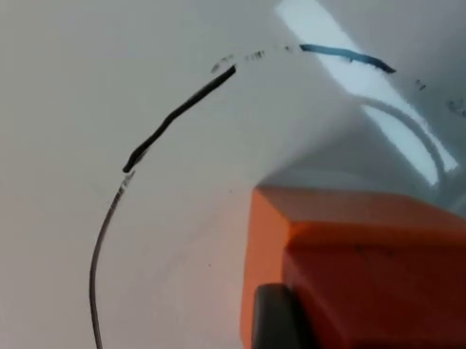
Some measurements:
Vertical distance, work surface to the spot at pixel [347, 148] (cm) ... 0
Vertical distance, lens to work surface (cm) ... 18
